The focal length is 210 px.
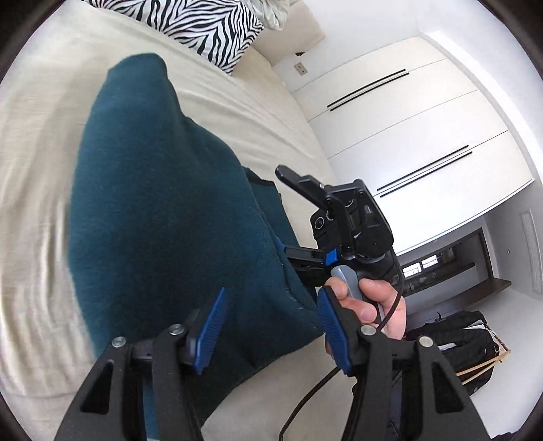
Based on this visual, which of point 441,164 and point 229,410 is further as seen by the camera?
point 441,164

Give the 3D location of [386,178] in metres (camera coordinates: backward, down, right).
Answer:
(-1.422, -0.439, 0.890)

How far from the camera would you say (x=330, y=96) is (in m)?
1.658

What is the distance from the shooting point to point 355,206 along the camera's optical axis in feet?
0.660

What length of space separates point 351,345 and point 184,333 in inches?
2.53

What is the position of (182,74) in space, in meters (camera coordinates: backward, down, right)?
(-0.268, -0.290, -0.164)

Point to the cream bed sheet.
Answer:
(36,176)

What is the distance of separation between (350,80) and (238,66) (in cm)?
159.8

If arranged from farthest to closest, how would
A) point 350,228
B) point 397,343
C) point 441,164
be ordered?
point 441,164 > point 350,228 > point 397,343

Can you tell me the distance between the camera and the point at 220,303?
0.096 metres

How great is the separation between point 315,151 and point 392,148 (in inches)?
40.04

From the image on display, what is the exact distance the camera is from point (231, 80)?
44.8 cm

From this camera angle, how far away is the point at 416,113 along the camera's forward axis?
1.232 m

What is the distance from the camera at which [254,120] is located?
423mm

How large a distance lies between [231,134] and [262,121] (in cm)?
19.4

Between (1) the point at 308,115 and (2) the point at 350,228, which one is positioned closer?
(2) the point at 350,228

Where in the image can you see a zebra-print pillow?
(217,34)

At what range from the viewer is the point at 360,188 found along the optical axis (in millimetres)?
185

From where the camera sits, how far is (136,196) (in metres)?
0.105

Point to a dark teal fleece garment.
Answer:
[163, 210]
